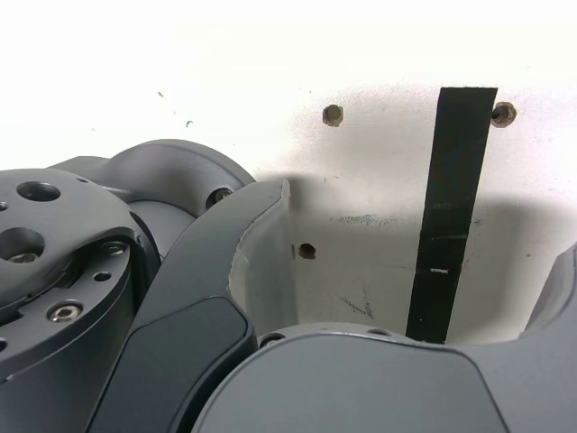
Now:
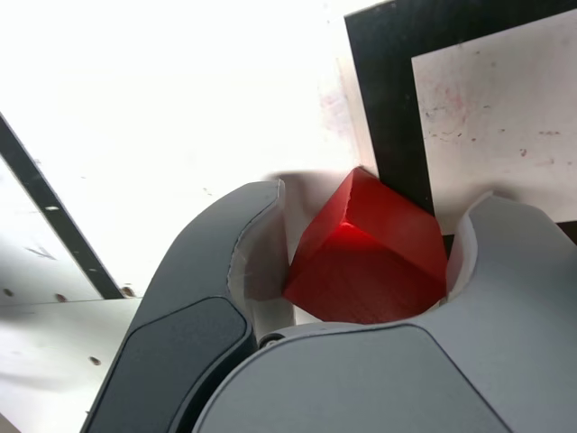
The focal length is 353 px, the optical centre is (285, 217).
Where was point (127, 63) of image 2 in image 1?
out of view
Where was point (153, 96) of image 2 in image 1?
out of view
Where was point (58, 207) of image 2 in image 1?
[451, 272]
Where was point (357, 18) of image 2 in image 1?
out of view
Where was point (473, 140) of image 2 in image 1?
out of view
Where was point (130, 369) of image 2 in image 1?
on the gripper
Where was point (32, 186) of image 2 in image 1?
[437, 243]
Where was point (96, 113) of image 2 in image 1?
out of view
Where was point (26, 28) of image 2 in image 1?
out of view
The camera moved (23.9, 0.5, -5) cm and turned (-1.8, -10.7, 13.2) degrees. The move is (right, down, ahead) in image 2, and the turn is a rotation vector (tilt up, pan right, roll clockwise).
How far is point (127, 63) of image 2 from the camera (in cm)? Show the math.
Match in image 1: out of view, so can't triangulate
Estimated depth ≈ 14.2 cm
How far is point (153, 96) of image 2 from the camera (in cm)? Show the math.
Match in image 1: out of view, so can't triangulate
Estimated depth ≈ 14.6 cm
